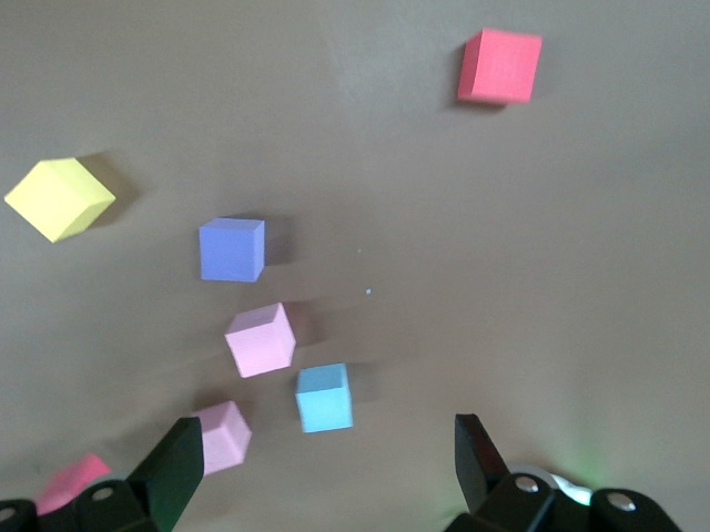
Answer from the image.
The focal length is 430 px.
If I'm looking through this camera, how far away is pixel 235,72? Round it. 47 centimeters.
Next: pixel 475,69 or pixel 470,451, which is closer to the camera? Pixel 470,451.
How distant is pixel 235,72 from pixel 466,63? Round it. 25 centimeters.
Can you measure pixel 11,311 to pixel 80,295? Round it. 9 centimeters.
I'd like to know which is nearer the camera: pixel 466,63 or pixel 11,311. Pixel 466,63.
Looking at this photo, what's the depth of pixel 80,295? Round it. 54 centimeters.
Tell me the distance from the viewpoint to pixel 305,421. Round it. 54 centimeters.
